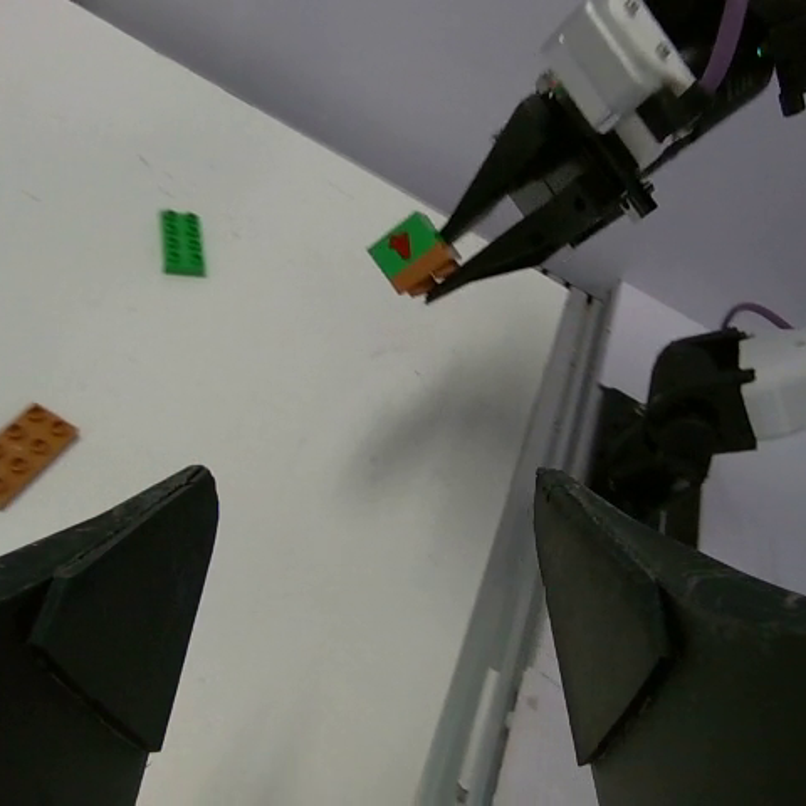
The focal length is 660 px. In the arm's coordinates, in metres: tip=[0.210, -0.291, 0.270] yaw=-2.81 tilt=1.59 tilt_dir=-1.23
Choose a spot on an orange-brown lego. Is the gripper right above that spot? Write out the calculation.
Orange-brown lego: pixel (17, 455)
Spot straight below the gripper: (199, 751)
Offset right in the picture ≈ -0.133 m
Offset up in the picture ≈ 0.138 m
Picture right, in the arm's axes = (cos(yaw), sin(yaw)) = (cos(-2.81), sin(-2.81)) = (-0.946, -0.326)
Picture up, in the arm's axes = (-sin(yaw), cos(yaw)) = (0.326, -0.946)
Move = offset right * picture right + offset up * picture up = -0.133 * (-0.946, -0.326) + 0.138 * (0.326, -0.946) = (0.171, -0.087) m
Target = tip + move = (0.210, -0.291) + (0.171, -0.087) = (0.381, -0.378) m
Distance to move = sqrt(0.171^2 + (-0.087)^2) = 0.192 m
Lined up (within 0.02 m)? 0.192 >= 0.02, so no
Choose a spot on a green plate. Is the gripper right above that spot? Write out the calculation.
Green plate: pixel (182, 242)
Spot straight below the gripper: (199, 751)
Offset right in the picture ≈ -0.089 m
Offset up in the picture ≈ 0.356 m
Picture right, in the arm's axes = (cos(yaw), sin(yaw)) = (cos(-2.81), sin(-2.81)) = (-0.946, -0.326)
Picture up, in the arm's axes = (-sin(yaw), cos(yaw)) = (0.326, -0.946)
Move = offset right * picture right + offset up * picture up = -0.089 * (-0.946, -0.326) + 0.356 * (0.326, -0.946) = (0.200, -0.308) m
Target = tip + move = (0.210, -0.291) + (0.200, -0.308) = (0.410, -0.599) m
Distance to move = sqrt(0.200^2 + (-0.308)^2) = 0.367 m
Lined up (within 0.02 m)? 0.367 >= 0.02, so no
